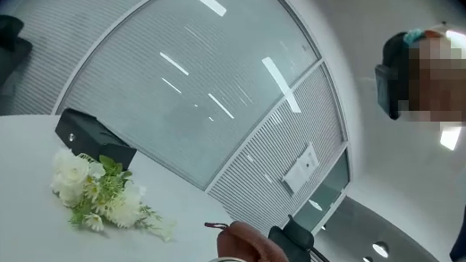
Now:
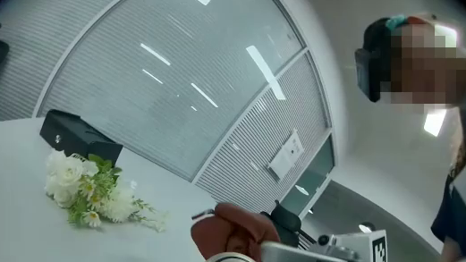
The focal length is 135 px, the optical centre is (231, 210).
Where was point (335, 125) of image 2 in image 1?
[351, 139]
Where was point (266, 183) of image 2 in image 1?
[280, 197]
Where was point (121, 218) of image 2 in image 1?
[126, 224]
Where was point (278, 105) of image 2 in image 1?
[294, 117]
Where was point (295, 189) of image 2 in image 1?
[309, 203]
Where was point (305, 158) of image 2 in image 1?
[320, 172]
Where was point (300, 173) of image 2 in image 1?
[315, 187]
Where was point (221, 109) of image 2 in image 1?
[237, 120]
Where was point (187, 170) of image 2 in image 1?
[200, 179]
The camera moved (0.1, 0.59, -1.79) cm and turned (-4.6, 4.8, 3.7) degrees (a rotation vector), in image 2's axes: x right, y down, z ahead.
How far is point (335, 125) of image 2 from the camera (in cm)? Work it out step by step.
Same point in image 1: (351, 139)
Lens distortion: too large to triangulate
Depth by eye: about 142.2 cm
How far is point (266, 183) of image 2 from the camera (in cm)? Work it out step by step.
Same point in image 1: (280, 197)
Lens distortion: small
Without the rotation = (280, 197) rotated by (4.6, -4.8, -3.7) degrees = (267, 184)
Disparity in x = 267 - 266 = 1 px, too small to triangulate
Depth by eye: about 134.1 cm
